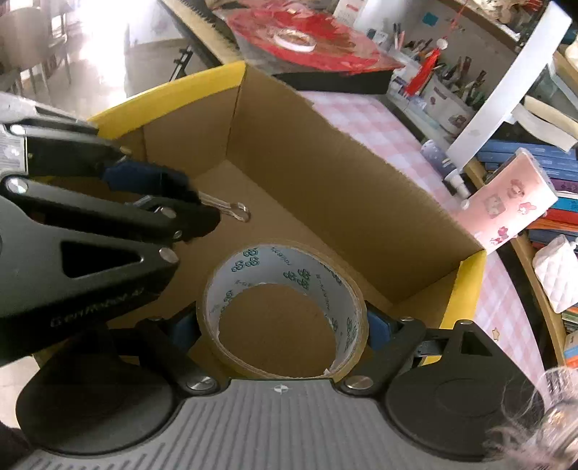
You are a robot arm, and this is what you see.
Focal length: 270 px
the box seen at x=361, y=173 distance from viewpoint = 7 inches.
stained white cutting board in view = No.
